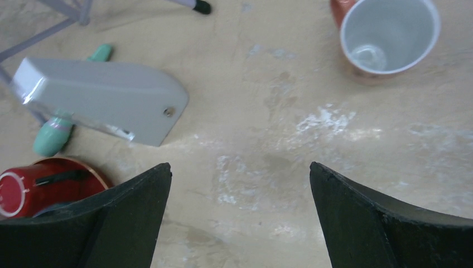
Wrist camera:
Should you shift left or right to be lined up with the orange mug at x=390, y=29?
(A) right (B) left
(A) right
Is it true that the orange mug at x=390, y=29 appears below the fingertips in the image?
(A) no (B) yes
(A) no
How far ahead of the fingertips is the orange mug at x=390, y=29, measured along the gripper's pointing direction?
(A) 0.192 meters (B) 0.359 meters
(A) 0.192 meters
